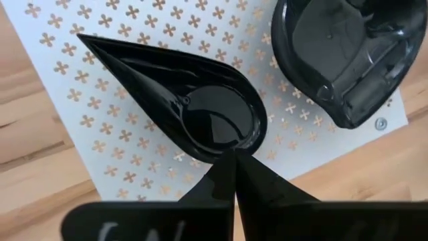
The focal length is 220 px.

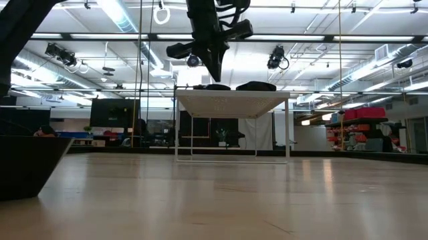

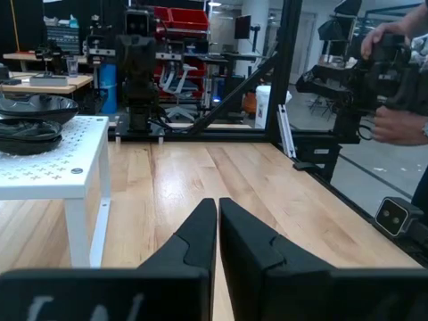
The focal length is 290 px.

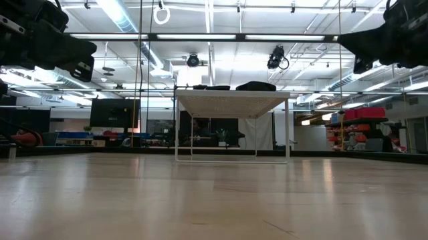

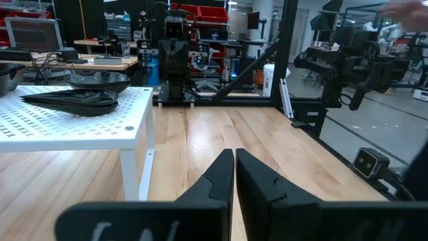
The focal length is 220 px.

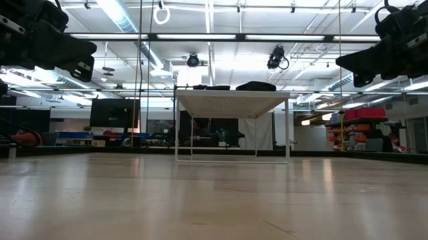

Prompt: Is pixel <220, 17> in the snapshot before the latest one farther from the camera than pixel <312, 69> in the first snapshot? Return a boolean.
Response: true

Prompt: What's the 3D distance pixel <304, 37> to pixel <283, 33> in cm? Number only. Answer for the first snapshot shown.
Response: 1.1

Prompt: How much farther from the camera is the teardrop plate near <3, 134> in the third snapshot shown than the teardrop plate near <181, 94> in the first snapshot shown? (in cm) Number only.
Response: 12.3

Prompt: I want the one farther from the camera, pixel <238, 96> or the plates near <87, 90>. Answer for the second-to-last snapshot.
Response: pixel <238, 96>

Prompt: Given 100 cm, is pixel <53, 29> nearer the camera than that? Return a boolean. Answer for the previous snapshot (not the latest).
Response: false

